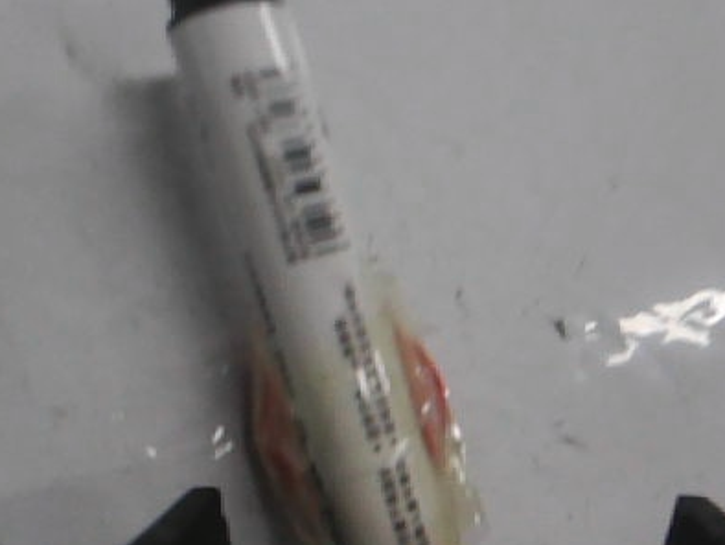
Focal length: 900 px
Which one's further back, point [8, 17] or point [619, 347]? point [619, 347]
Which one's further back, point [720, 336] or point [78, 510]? point [720, 336]
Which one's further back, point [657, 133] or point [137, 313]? point [657, 133]
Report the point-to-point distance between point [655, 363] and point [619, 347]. 0.009m
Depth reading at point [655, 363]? 0.160m
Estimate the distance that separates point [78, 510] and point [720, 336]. 0.114m
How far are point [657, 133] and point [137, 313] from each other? 0.097m
